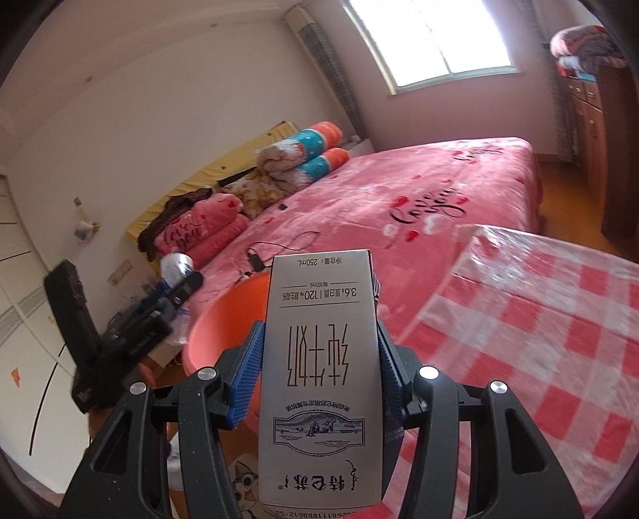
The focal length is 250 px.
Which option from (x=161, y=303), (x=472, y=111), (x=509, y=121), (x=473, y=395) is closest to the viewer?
(x=473, y=395)

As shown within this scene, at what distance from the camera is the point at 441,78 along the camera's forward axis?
166.4cm

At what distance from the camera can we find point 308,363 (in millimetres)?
97

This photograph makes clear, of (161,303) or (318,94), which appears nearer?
(161,303)

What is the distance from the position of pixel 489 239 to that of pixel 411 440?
0.375m

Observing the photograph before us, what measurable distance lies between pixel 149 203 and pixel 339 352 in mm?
2209

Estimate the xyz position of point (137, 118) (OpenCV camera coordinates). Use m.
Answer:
(-1.638, -1.295, 1.424)

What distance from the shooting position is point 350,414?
8.3 cm

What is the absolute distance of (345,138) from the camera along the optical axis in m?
2.600

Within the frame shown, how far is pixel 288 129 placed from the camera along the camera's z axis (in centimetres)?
224.5

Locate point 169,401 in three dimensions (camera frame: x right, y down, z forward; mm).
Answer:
(-52, 46, 62)

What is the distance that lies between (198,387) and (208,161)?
2308 mm

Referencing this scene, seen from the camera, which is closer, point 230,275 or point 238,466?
point 238,466

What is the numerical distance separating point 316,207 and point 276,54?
89.53 inches

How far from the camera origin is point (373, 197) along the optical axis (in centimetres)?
105.9

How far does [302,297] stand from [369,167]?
1.614 m

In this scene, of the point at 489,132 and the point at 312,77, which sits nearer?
the point at 489,132

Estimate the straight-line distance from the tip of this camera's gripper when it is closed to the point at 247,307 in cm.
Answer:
31.4

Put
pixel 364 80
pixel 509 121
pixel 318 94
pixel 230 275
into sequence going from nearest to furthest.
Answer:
pixel 230 275, pixel 509 121, pixel 364 80, pixel 318 94

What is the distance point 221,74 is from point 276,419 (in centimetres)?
278.0

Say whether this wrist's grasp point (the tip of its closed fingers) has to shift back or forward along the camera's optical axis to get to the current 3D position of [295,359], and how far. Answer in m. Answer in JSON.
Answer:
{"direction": "back", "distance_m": 0.030}

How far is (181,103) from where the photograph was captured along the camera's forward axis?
64.33 inches

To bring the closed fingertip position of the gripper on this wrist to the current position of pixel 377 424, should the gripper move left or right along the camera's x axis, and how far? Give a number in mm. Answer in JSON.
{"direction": "right", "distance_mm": 20}

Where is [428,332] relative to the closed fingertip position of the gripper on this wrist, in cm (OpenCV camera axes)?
(15.5, 6.3, 19.8)

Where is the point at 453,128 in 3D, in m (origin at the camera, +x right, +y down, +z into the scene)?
(1.313, -1.352, 1.928)

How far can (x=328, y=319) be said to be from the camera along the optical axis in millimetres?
107

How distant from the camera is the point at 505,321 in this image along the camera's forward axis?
0.267 meters
